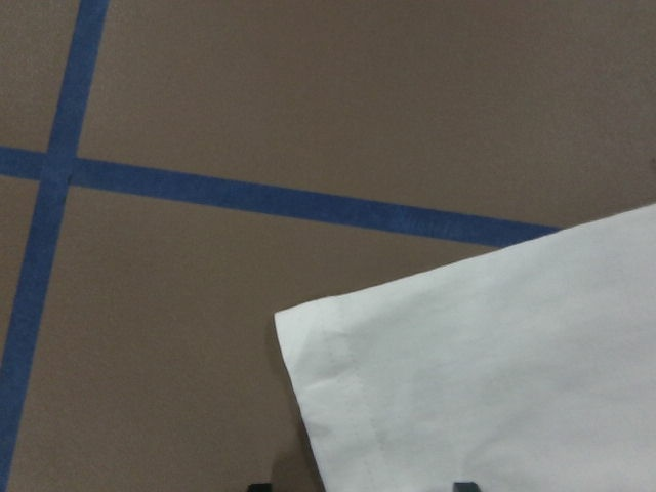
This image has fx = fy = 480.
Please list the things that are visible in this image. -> White cloth, blue tape lines, brown surface, dark tips at the bottom edge
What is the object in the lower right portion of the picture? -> It is a piece of white fabric.
distance camera the point seen at (338, 390) -> 15.5 centimetres
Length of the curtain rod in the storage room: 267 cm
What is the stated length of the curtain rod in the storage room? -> The stated length of the curtain rod is 267 cm.
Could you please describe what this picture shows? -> The picture shows part of a plain white piece of fabric lying on a flat brown surface marked with crossing blue strips.
I'd like the distance from the camera to the spot at (152, 350). -> 15.7 centimetres
